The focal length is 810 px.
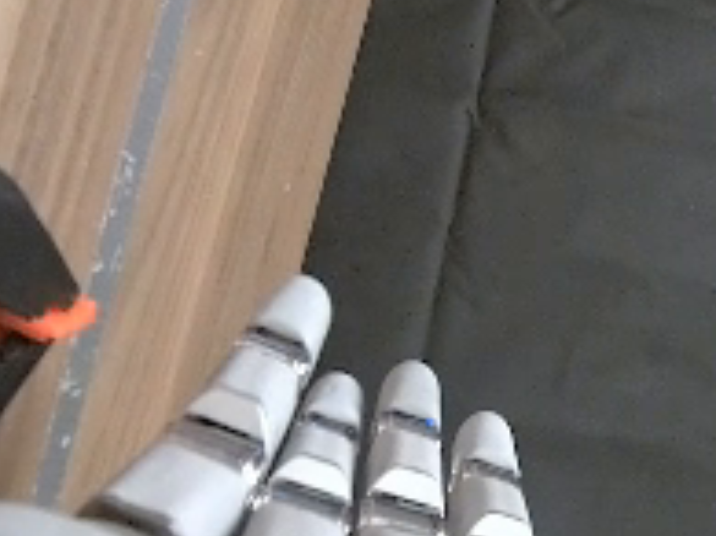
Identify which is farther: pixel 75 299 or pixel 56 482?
pixel 56 482

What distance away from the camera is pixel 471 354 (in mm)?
522

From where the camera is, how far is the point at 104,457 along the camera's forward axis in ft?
1.001

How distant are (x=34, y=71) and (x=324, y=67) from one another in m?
0.276

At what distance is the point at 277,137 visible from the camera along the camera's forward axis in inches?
16.76

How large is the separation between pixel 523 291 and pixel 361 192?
119 mm

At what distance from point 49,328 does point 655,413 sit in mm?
412

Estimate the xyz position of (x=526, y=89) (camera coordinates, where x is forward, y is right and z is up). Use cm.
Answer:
(54.8, 11.4, 10.5)

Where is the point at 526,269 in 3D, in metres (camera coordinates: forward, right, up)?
(0.528, 0.112, -0.002)

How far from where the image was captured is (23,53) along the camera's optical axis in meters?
0.217

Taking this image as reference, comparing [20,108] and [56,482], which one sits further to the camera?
[56,482]

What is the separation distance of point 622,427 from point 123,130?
14.06 inches

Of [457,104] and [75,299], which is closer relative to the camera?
[75,299]

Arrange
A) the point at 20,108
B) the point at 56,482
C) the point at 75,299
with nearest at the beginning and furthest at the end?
the point at 75,299 < the point at 20,108 < the point at 56,482

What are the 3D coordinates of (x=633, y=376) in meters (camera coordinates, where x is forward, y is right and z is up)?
(0.509, 0.181, -0.064)

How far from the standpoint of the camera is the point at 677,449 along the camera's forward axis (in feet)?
1.633

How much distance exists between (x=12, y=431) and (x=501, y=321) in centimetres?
33.8

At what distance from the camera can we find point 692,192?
526 mm

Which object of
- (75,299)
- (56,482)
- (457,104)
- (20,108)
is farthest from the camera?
(457,104)

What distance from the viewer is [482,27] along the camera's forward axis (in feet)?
1.832

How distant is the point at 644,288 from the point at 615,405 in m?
0.075

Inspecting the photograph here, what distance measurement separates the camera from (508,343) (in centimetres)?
52.1

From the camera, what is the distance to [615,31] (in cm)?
55.0
